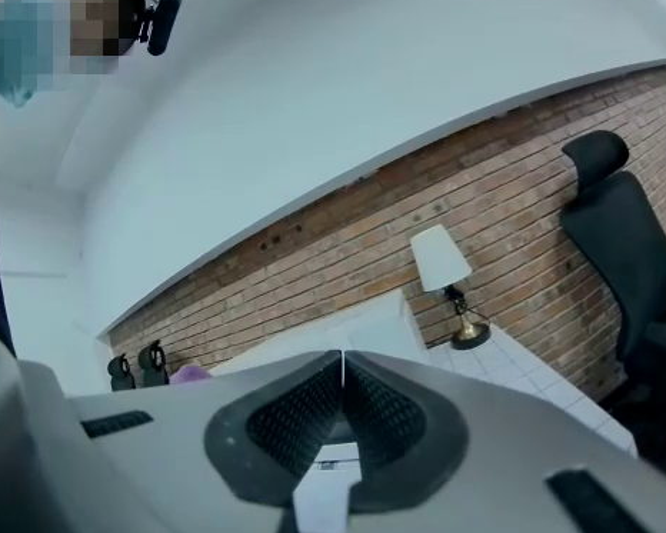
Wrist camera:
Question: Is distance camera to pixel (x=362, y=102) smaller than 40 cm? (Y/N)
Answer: N.

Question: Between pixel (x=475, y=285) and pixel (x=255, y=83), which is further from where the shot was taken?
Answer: Pixel (x=255, y=83).

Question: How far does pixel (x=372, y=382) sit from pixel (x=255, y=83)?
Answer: 126.4 cm.

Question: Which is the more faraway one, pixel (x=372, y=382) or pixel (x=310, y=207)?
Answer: Pixel (x=310, y=207).

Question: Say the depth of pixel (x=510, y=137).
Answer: 61.3 cm.

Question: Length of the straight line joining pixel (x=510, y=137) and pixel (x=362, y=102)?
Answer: 61.1 cm.

